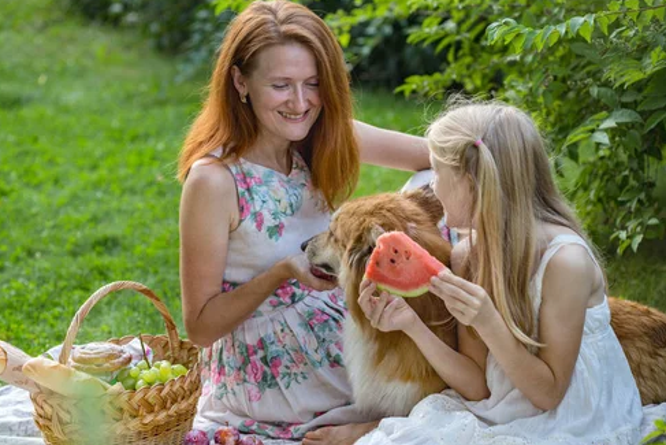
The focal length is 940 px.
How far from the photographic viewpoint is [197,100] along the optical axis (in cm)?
1070

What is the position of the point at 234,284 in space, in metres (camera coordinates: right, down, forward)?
(-0.41, 0.26, 3.97)

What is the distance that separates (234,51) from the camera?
386 cm

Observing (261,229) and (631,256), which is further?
(631,256)

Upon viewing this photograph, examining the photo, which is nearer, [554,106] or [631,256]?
[554,106]

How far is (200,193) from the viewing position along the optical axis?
12.4 feet

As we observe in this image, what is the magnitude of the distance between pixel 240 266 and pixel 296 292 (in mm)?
260

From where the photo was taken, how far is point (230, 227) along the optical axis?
12.8 feet

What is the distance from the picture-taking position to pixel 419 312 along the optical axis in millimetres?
3359

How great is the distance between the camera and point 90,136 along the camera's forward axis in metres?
9.43

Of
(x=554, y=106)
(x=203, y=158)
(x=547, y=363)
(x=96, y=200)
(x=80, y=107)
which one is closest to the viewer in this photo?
(x=547, y=363)

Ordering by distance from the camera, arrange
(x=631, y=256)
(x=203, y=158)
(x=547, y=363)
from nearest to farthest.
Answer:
(x=547, y=363) → (x=203, y=158) → (x=631, y=256)

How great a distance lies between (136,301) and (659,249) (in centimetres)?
318

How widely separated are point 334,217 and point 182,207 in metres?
0.68

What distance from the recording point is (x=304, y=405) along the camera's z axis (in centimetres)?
388

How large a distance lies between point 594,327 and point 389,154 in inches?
59.9

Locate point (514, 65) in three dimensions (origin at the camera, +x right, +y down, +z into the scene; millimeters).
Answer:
(1030, -890, 5353)

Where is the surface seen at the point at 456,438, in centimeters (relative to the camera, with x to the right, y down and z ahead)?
(41, 72, 312)

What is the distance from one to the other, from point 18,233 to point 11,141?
2.39m

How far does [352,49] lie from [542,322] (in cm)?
699

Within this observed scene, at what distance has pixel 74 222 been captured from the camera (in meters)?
7.20

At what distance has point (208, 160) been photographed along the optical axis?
12.6 feet

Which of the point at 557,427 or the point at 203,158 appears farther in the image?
the point at 203,158
